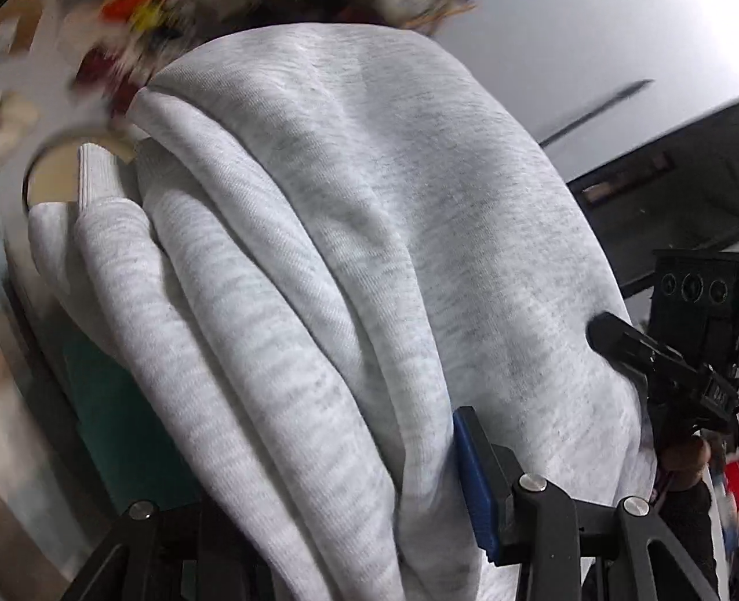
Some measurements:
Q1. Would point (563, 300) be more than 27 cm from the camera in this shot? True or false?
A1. false

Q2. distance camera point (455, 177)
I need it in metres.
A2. roughly 0.134 m

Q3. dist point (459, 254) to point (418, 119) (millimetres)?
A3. roughly 63 mm

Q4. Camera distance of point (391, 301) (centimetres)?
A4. roughly 9.7 cm

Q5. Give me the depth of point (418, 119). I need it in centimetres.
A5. roughly 13.8 cm

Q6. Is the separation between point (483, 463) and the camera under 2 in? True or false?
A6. false

